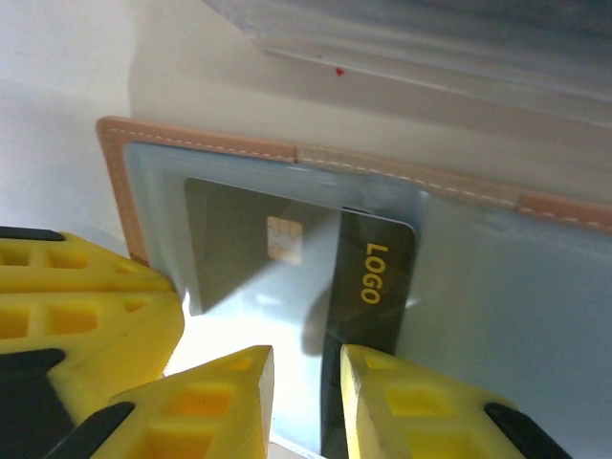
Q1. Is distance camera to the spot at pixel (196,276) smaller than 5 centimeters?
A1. no

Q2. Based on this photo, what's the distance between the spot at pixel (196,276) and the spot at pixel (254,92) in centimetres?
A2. 5.5

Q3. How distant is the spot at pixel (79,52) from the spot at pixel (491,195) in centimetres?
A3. 10.7

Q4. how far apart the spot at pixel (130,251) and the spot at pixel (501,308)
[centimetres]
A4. 10.5

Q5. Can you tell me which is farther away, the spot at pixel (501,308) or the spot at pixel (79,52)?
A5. spot at pixel (79,52)

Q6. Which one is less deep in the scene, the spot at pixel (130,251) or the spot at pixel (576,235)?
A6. spot at pixel (576,235)

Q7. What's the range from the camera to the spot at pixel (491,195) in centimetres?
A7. 6.6

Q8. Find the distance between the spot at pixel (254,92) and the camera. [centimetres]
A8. 8.0

